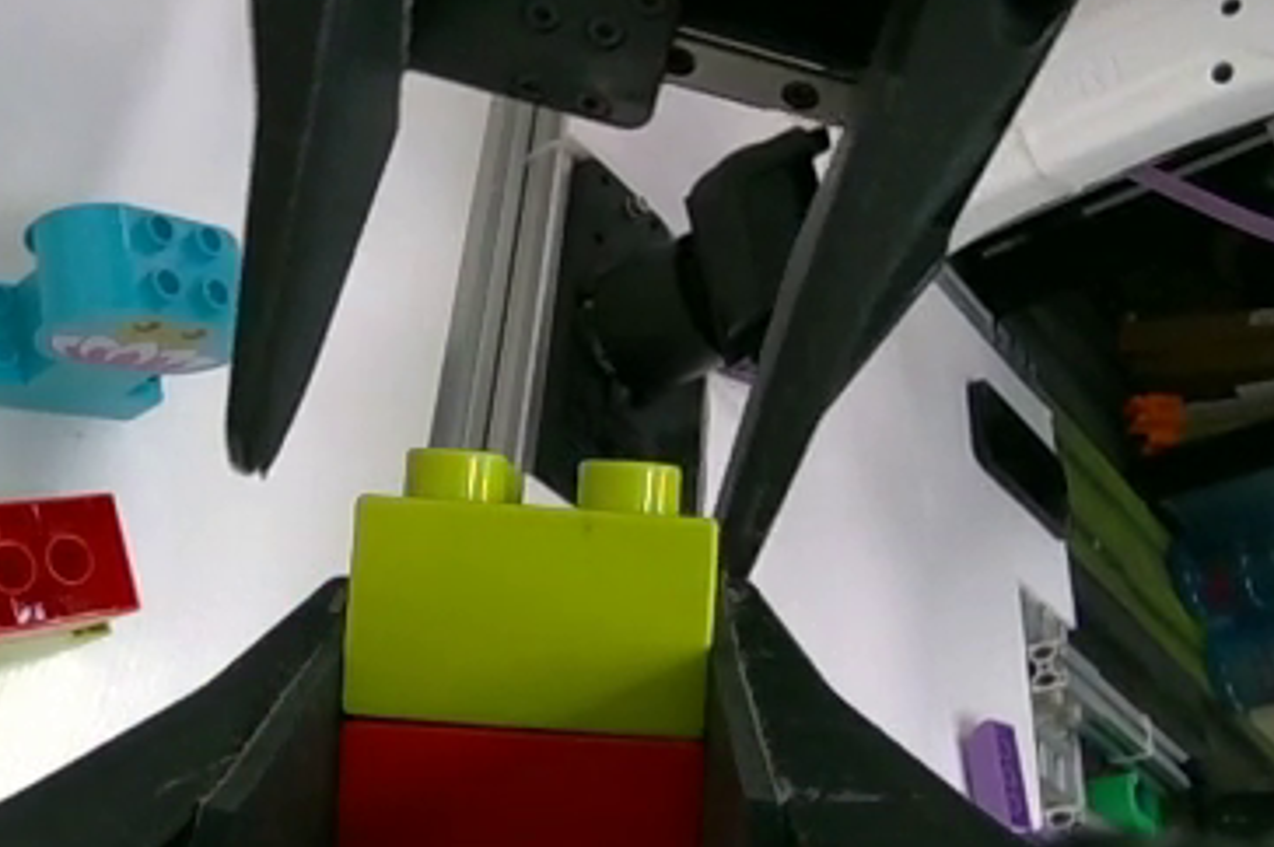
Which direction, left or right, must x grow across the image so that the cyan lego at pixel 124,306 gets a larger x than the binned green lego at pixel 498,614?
Left
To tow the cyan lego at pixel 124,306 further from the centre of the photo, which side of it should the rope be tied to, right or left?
Left
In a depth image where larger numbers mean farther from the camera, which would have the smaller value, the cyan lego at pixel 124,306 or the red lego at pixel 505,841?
The red lego
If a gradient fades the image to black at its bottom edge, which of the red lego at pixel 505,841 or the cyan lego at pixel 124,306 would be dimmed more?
The red lego
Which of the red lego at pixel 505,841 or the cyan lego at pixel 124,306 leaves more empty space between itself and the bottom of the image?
The cyan lego
